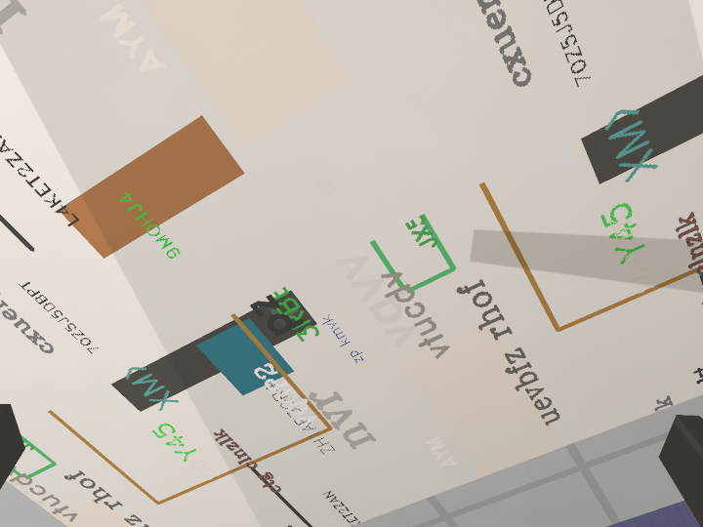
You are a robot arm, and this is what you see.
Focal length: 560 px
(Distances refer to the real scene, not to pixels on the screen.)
### Measure the spot at pixel x=537, y=503 to the spot at pixel x=594, y=397, straight line. A rough figure will do.
They're about 55 millimetres apart.

### Measure the spot at pixel x=671, y=61 to the spot at pixel x=399, y=93, straight line. A rough figure will do.
They're about 64 millimetres apart.

### Measure the spot at pixel x=273, y=83 to the spot at pixel x=244, y=227, straight line. A rough figure will do.
They're about 40 millimetres apart.

### I'd like the distance from the camera to the spot at pixel x=594, y=397. A rough figure will do.
The spot at pixel x=594, y=397 sits about 184 millimetres away.

